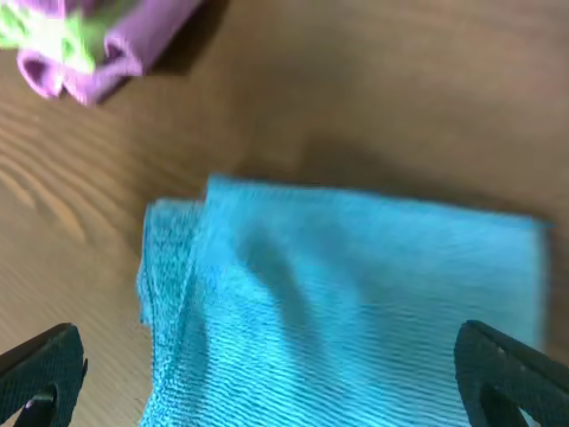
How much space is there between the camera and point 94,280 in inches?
9.09

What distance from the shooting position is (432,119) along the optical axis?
0.634ft

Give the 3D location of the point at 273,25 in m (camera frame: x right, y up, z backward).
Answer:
(-0.007, 0.120, -0.245)

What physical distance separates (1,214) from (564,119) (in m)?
0.355

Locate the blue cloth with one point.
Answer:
(363, 310)

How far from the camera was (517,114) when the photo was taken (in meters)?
0.181

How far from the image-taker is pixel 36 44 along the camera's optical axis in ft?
0.839

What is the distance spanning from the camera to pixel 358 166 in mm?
198

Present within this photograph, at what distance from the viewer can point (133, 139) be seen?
10.04 inches

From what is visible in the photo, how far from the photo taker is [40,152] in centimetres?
28.3

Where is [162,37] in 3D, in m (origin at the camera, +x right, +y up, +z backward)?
(-0.076, 0.110, -0.234)

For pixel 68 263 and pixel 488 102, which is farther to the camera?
pixel 68 263

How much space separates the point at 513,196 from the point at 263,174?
0.120 m

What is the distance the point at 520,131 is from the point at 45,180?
29.8cm

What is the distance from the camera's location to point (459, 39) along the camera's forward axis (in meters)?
0.201

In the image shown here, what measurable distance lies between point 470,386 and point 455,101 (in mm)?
146

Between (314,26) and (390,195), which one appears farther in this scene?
(314,26)
